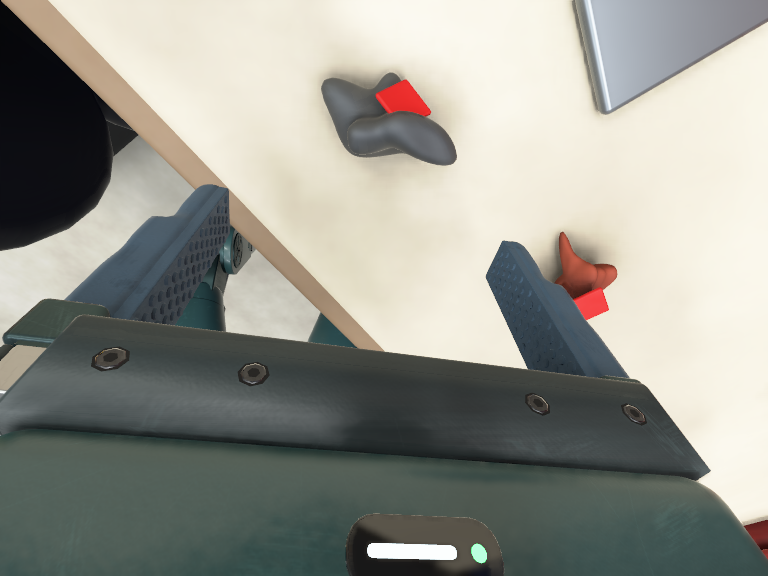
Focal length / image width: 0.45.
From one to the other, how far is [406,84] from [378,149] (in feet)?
0.124

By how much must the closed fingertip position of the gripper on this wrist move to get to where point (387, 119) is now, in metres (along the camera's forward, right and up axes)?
(0.040, 0.008, 0.067)

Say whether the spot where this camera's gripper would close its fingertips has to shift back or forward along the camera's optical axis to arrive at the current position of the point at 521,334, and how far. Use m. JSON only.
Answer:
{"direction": "back", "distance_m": 0.023}

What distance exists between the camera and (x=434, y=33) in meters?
0.204

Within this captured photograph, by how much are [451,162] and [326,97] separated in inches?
3.14

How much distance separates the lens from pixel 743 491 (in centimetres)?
68.1

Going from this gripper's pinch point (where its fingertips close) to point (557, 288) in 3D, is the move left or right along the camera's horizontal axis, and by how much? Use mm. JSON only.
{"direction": "right", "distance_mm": 68}

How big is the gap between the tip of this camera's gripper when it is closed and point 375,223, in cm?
12.5

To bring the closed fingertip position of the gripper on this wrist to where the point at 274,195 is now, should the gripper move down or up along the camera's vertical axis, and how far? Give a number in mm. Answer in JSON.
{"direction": "up", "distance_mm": 43}

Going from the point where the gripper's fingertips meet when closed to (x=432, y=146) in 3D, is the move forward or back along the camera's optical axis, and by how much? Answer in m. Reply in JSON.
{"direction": "forward", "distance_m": 0.049}

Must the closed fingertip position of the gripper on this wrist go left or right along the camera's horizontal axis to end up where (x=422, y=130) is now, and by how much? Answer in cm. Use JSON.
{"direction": "right", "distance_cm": 2.6}

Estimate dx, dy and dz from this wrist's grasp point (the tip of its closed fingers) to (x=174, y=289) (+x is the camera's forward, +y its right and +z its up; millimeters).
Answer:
(-52, -51, -22)

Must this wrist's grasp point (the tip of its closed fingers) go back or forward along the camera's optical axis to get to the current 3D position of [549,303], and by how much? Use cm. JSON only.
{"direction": "back", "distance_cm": 2.9}

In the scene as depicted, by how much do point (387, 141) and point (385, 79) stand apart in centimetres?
4.0

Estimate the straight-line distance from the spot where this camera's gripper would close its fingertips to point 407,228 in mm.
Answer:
132

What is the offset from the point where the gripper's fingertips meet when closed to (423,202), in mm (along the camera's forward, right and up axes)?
(115, 35, 41)

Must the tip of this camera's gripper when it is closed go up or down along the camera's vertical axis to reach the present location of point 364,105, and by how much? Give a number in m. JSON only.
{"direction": "up", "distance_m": 0.081}

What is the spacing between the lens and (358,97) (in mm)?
203

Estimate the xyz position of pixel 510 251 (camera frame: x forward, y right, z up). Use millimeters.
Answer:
(147, 51, 15)

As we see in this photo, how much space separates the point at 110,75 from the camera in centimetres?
20.5
